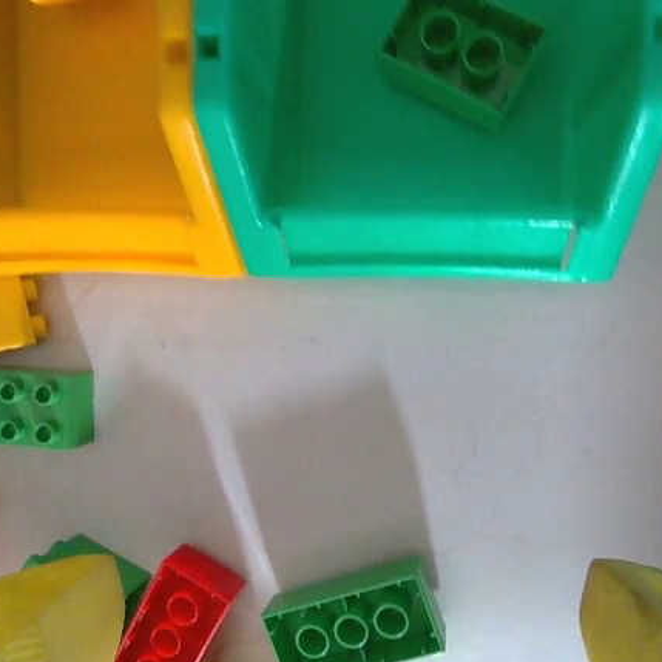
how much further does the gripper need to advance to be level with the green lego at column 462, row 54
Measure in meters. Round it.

The green lego at column 462, row 54: 0.16m.

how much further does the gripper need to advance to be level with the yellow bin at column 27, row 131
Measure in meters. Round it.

The yellow bin at column 27, row 131: 0.20m.

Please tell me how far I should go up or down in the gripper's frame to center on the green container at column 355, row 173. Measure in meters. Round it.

Go 0.04m up.

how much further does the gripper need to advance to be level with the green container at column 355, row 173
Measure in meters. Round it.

The green container at column 355, row 173: 0.17m.

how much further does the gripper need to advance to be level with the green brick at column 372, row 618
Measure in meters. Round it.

The green brick at column 372, row 618: 0.09m.

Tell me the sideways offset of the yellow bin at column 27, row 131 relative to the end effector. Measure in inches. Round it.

That's 5in to the left.

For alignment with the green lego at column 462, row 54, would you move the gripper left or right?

Confirmed: right.

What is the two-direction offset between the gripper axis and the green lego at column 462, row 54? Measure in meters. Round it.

Go 0.04m to the right and 0.08m up.

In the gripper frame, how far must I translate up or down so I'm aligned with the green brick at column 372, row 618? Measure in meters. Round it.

You'd move 0.11m down.

